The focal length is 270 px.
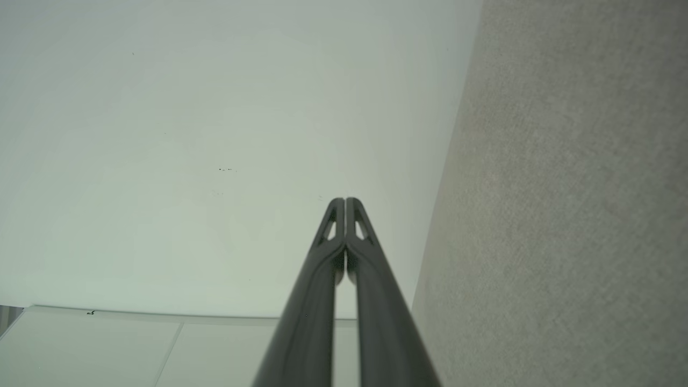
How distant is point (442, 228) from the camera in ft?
1.17

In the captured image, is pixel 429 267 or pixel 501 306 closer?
pixel 501 306

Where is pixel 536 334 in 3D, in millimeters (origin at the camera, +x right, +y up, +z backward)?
(139, -103, -181)

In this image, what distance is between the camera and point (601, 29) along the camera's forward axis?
0.13 metres

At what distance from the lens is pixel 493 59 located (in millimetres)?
237

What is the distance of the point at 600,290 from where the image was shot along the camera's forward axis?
13.6cm

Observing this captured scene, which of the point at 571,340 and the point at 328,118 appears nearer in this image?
the point at 571,340

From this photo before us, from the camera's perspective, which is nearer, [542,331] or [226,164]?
[542,331]

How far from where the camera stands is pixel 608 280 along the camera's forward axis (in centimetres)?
13.2

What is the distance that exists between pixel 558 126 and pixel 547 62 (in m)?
0.05

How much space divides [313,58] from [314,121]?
107 mm

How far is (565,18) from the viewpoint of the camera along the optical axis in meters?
0.16

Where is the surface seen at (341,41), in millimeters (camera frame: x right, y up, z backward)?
(-3, 251, -437)

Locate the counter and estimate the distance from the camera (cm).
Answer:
(565, 215), 15.8 cm

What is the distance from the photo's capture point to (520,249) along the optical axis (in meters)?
0.20

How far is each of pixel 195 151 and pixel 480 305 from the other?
0.55m

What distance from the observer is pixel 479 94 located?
260 mm

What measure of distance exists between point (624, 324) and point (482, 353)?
0.15 meters
